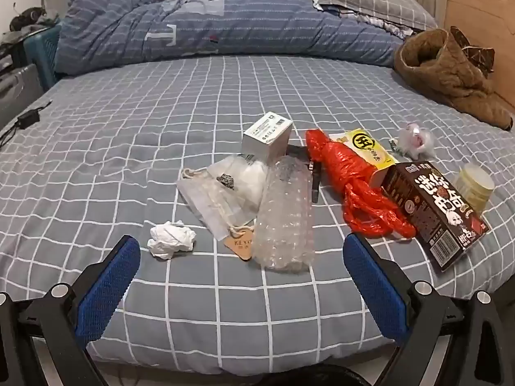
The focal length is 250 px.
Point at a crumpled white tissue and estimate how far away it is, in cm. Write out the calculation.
Position in the image: (172, 239)
Endpoints: (164, 223), (176, 253)
Apparent span = √((176 − 164)² + (253 − 223)²) = 32 px
Real span ≈ 3.3 cm
Distance from the camera = focal length × real span / apparent span = 250 × 3.3 / 32 = 25.8 cm
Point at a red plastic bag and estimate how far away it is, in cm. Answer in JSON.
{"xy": [358, 183], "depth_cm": 28.9}
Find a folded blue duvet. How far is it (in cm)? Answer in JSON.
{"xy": [202, 23], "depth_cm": 82.1}
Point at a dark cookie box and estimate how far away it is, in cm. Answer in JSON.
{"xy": [433, 212], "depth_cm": 22.4}
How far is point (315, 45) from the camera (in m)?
0.88
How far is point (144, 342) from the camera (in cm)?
19.7
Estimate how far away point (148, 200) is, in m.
0.31
